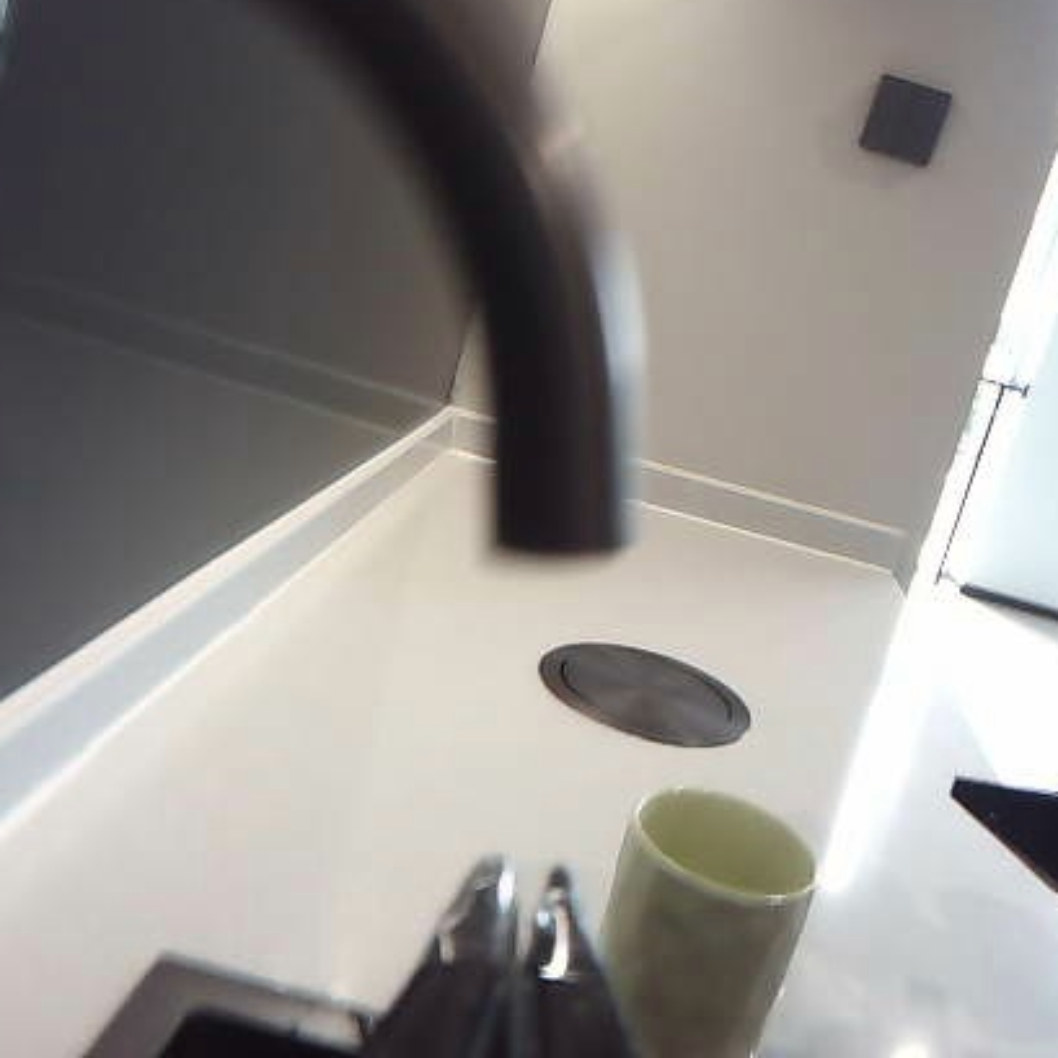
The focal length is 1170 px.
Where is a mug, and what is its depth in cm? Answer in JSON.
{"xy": [668, 968], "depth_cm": 49.5}
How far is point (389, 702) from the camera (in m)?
0.778
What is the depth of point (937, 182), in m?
1.309
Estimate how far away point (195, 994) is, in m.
0.475
